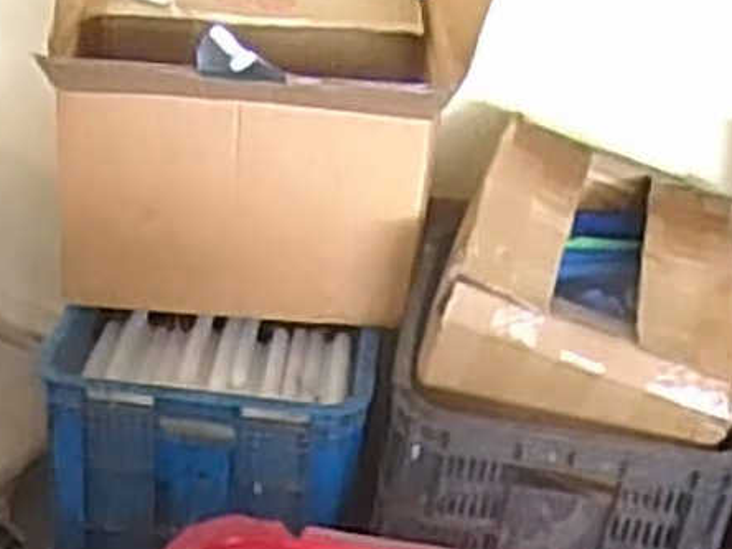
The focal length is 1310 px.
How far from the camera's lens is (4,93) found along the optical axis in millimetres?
2027

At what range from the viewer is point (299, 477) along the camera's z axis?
1453mm

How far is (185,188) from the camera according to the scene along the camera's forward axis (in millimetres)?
1534

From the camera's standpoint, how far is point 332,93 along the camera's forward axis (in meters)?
1.317

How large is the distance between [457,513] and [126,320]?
511 mm

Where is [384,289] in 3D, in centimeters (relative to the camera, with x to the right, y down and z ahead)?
(2.2, 1.8, 160.7)

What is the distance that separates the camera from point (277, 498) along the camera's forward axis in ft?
4.797

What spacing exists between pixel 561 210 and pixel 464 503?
0.370 meters

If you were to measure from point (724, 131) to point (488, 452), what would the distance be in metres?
0.692

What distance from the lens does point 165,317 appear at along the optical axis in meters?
1.680

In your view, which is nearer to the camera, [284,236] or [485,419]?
[485,419]

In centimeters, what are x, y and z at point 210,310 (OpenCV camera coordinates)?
(-19.9, 4.6, 166.1)

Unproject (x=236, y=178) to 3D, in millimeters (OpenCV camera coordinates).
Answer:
(-152, -112, 1521)

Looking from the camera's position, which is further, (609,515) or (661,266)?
(661,266)

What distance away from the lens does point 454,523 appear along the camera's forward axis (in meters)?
1.409

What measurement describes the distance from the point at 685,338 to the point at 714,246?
15.7 cm

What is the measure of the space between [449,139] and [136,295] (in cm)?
45.8

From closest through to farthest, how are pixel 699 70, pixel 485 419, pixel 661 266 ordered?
1. pixel 485 419
2. pixel 661 266
3. pixel 699 70

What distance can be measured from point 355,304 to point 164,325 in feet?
0.828

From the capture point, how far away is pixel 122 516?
4.935 ft

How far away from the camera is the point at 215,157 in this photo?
1.504m

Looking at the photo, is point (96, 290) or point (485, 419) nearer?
point (485, 419)

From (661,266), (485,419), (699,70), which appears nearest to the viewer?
(485,419)
